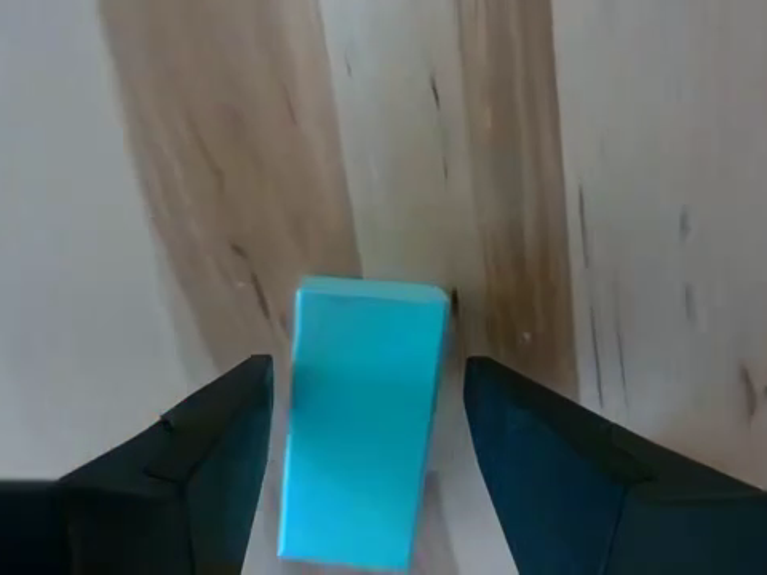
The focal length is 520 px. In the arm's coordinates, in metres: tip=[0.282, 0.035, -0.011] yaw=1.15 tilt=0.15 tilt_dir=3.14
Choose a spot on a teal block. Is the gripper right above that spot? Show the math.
Teal block: pixel (360, 422)
Spot straight below the gripper: (379, 382)
Error right in the image ≈ -0.004 m
Error up in the image ≈ -0.004 m
Image right, in the arm's axes = (cos(yaw), sin(yaw)) = (cos(1.15), sin(1.15)) = (0.408, 0.913)
Image up, in the arm's axes = (-sin(yaw), cos(yaw)) = (-0.913, 0.408)
Move = error right · image right + error up · image up = -0.004 · (0.408, 0.913) + (-0.004) · (-0.913, 0.408) = (0.002, -0.005) m
New position = tip + move = (0.282, 0.035) + (0.002, -0.005) = (0.284, 0.030) m
Distance to move = √(0.002² + (-0.005)²) = 0.005 m
Lined up (within 0.02 m)? 0.005 < 0.02, so yes
